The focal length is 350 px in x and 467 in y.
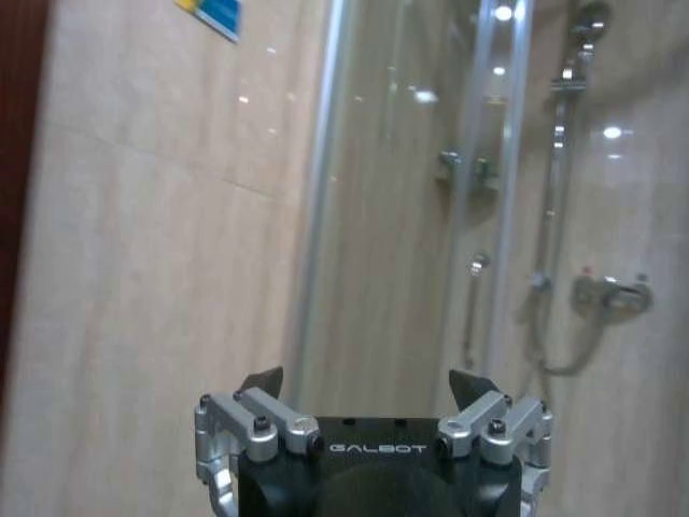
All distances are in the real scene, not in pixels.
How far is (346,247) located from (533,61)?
2.883 ft

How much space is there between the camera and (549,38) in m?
1.342

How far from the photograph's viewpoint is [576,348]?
119.8 cm

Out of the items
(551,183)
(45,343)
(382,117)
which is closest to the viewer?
(45,343)

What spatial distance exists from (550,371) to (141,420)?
4.071ft

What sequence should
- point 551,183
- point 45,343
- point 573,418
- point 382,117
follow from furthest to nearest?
point 551,183
point 573,418
point 382,117
point 45,343

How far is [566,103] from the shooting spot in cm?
128.8

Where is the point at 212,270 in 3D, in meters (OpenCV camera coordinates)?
(-0.272, 0.016, 0.694)

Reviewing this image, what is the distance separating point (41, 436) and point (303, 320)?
1.605 feet

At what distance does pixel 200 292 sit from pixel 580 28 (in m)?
1.410

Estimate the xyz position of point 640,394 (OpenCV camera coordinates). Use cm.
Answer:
(89.8, 31.5, 108.9)

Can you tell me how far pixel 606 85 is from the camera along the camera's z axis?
48.45 inches

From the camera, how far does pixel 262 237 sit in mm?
776

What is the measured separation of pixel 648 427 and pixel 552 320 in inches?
13.40

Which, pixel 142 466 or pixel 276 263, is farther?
pixel 276 263

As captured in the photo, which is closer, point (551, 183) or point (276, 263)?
point (276, 263)

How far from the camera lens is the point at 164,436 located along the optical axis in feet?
2.136

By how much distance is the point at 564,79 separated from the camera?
127.4 cm

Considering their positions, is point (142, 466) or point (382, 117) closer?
point (142, 466)

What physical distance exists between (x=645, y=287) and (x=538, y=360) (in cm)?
35.9

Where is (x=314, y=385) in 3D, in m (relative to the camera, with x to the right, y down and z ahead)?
(-0.089, 0.235, 0.880)

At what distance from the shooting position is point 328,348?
0.885m

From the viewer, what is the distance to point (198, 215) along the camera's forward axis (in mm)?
664
